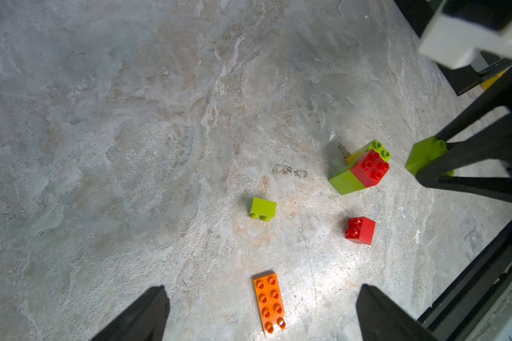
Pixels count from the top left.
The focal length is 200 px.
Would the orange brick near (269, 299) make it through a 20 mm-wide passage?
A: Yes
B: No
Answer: B
